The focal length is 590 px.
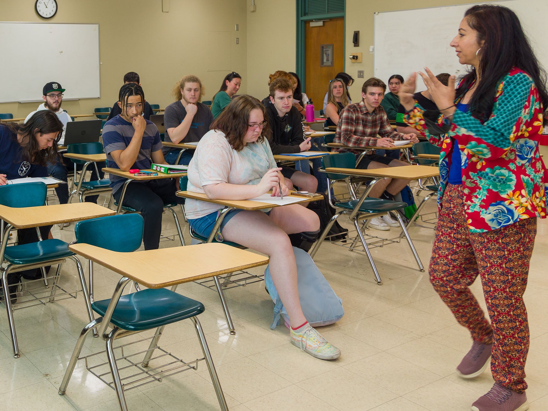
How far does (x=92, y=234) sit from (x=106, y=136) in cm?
188

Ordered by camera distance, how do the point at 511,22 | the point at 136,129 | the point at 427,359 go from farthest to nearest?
the point at 136,129, the point at 427,359, the point at 511,22

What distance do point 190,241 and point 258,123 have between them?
6.24ft

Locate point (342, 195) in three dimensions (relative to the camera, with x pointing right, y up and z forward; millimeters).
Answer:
(755, 115, 6509)

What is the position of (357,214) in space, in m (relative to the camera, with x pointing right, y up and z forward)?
(0.59, -0.07, 4.14)

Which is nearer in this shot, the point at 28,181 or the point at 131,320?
the point at 131,320

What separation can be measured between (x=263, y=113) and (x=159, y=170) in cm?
116

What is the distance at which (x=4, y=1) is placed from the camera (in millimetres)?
8919

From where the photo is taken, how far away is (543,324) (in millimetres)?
3205

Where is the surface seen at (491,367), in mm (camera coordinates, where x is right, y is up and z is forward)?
(845, -632, 2310)

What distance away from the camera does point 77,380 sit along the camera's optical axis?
8.35 ft

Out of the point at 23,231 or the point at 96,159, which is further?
the point at 96,159

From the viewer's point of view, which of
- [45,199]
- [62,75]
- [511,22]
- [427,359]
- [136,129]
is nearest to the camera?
[511,22]

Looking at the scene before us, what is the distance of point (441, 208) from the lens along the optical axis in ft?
7.59

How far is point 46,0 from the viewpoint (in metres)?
9.31

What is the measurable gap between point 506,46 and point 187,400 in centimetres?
181

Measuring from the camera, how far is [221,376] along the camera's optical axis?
2603mm

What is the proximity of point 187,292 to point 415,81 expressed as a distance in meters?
2.01

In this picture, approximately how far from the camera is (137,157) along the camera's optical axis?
4.17 metres

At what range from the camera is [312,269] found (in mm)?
3186

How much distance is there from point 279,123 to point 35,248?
8.15 ft

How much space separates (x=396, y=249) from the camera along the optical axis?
4.66 m

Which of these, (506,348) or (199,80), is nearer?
(506,348)
